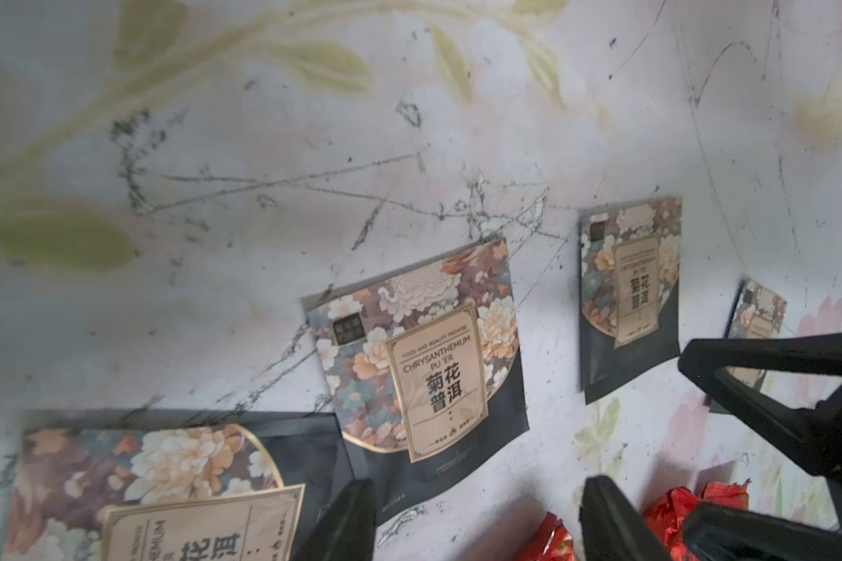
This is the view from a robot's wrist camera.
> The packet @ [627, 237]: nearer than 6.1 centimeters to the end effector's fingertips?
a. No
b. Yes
a
